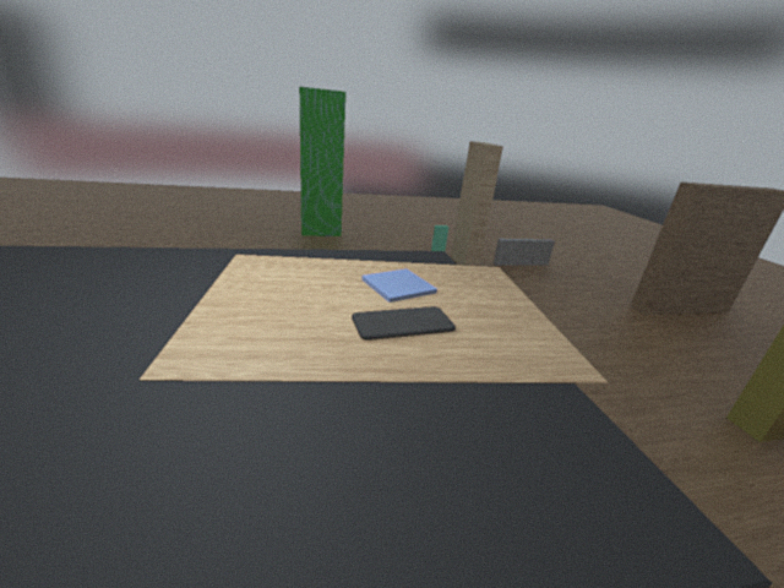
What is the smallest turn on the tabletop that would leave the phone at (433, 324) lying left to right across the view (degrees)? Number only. 18
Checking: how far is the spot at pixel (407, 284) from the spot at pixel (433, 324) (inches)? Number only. 5.7
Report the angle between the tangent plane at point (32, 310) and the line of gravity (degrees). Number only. 90
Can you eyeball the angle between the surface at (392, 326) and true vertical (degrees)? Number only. 90
